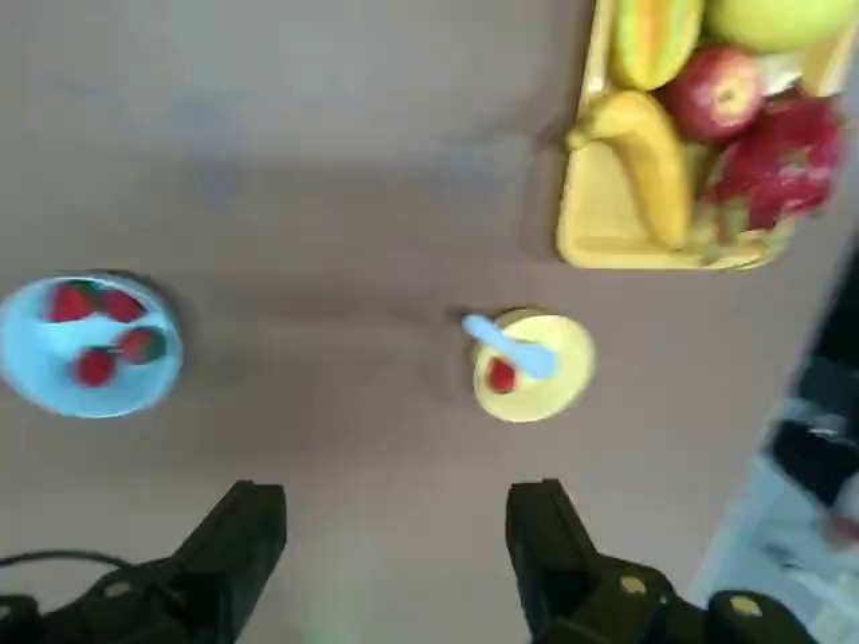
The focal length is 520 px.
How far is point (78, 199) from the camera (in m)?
0.391
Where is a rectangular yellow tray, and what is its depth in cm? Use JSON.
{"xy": [600, 231], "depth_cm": 51.6}
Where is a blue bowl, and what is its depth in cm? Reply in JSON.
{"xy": [40, 349], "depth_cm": 40.4}
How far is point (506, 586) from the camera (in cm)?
69.8
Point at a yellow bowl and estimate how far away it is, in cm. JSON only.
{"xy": [534, 399], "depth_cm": 53.8}
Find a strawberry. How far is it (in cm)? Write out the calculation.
Position in the image: (94, 368)
Edges: (73, 367), (114, 367)
Span in pixels = 114 - 73 = 41 px
True span ≈ 3.1 cm
Distance = focal length * true span / span in pixels = 520 * 3.1 / 41 = 39.3 cm
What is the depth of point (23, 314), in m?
0.383
